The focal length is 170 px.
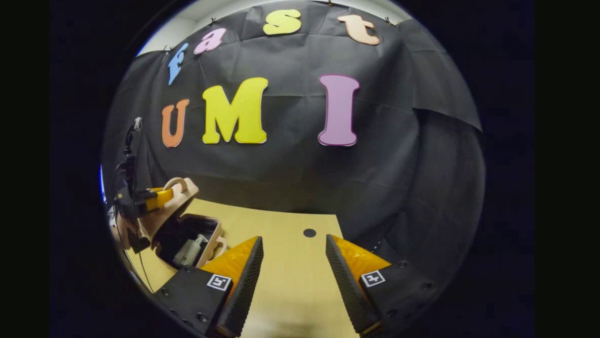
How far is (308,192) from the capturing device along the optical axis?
777mm

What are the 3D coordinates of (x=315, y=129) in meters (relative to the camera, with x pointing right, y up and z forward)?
(0.068, 0.190, 0.687)

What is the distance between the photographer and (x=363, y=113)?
66.9cm

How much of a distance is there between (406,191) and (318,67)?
2.753 ft

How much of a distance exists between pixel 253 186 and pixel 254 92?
0.51 m

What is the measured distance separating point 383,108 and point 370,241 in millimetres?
864

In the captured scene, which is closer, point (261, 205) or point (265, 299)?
point (265, 299)

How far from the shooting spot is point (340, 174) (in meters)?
0.75

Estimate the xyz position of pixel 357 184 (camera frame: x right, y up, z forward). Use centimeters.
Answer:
(28.0, -7.8, 76.5)

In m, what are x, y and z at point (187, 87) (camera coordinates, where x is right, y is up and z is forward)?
(-0.594, 0.533, 0.646)

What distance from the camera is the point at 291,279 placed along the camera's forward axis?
1.398 feet

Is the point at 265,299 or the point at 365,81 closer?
the point at 265,299

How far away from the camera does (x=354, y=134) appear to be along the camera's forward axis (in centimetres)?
69.2

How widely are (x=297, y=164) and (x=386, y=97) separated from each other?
0.57 m

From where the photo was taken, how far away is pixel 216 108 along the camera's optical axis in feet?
2.24

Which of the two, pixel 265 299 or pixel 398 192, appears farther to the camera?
pixel 398 192

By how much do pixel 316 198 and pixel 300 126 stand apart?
389 millimetres

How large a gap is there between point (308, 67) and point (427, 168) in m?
0.80

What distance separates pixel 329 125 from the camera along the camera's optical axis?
0.68 metres

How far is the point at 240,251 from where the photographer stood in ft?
0.37

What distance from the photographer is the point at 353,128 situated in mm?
690
